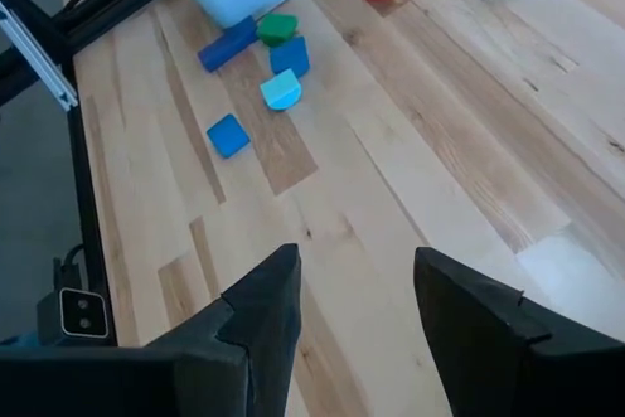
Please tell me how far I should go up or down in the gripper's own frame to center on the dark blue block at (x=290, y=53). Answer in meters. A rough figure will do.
Up 0.04 m
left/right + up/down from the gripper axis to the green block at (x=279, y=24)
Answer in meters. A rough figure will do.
Left 0.05 m / up 0.07 m
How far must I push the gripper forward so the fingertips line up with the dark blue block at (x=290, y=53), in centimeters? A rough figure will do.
33 cm
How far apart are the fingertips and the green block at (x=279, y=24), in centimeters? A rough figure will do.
38 cm
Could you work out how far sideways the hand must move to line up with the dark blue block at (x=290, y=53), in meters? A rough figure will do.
Left 0.04 m
